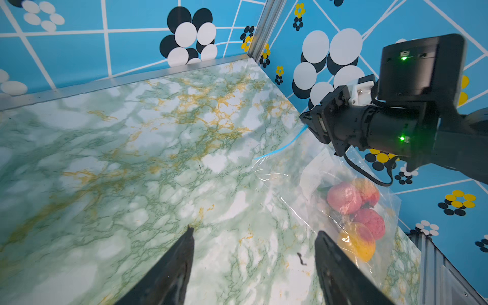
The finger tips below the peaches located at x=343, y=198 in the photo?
yes
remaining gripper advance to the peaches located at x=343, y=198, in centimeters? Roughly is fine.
22 centimeters
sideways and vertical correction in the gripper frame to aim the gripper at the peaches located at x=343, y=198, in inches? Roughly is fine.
right: 8 inches, then down: 7 inches
